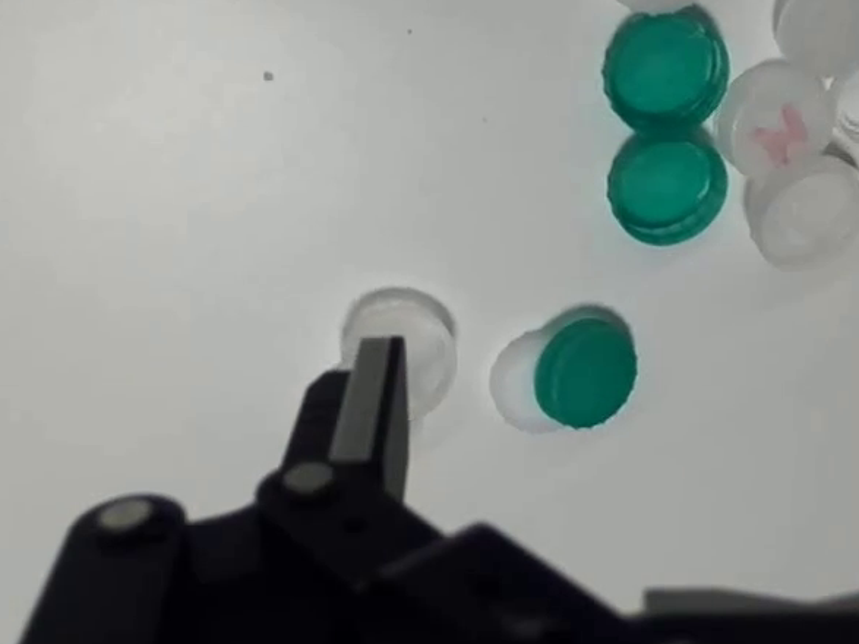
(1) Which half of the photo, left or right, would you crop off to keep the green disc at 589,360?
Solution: left
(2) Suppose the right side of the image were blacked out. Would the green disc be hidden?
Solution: yes
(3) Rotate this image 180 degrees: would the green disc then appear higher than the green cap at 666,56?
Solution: yes
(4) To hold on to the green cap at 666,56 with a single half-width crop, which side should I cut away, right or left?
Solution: left
